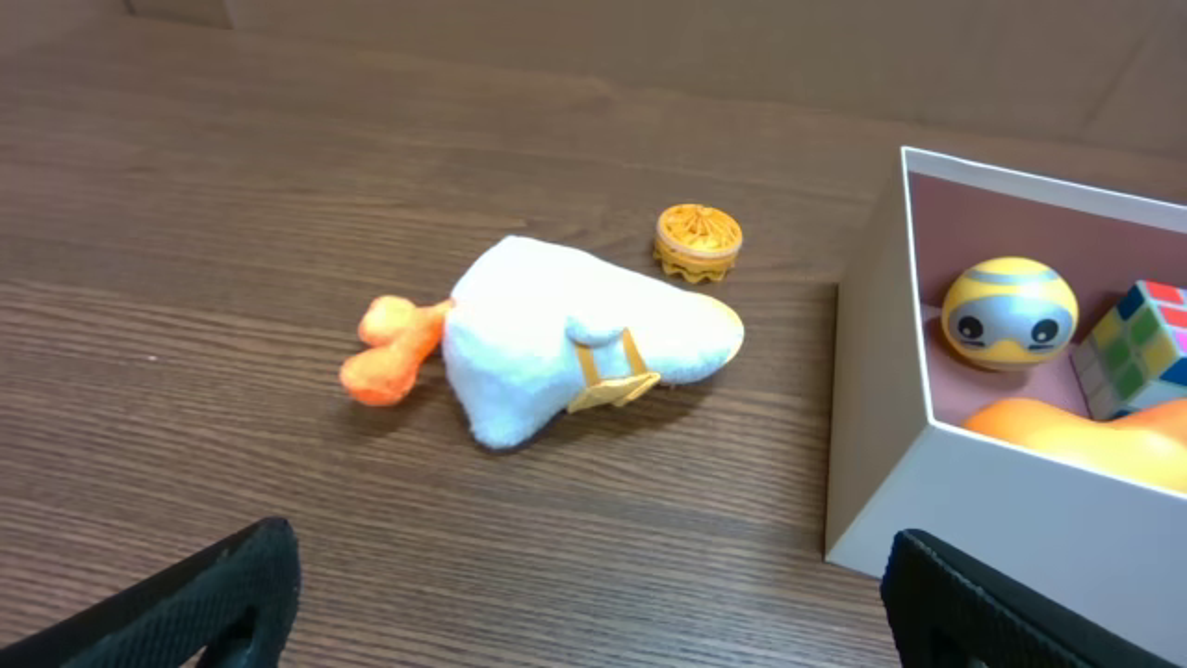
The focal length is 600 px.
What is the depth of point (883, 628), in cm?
22.5
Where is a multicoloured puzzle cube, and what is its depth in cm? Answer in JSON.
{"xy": [1132, 355], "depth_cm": 29.2}
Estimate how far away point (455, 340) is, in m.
0.24
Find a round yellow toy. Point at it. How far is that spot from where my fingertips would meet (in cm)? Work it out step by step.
Where the fingertips would meet: at (590, 549), depth ≈ 9.5 cm
Round yellow toy: at (1011, 312), depth ≈ 29.1 cm
Forward = object depth - fingertip depth = 29.1 - 9.5 = 19.6 cm
Right of the fingertips ≈ 20.4 cm
Down from the fingertips ≈ -4.5 cm
Straight-line distance = sqrt(forward^2 + right^2 + down^2) = sqrt(19.6^2 + 20.4^2 + (-4.5)^2) = 28.6 cm
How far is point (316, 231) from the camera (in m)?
0.37
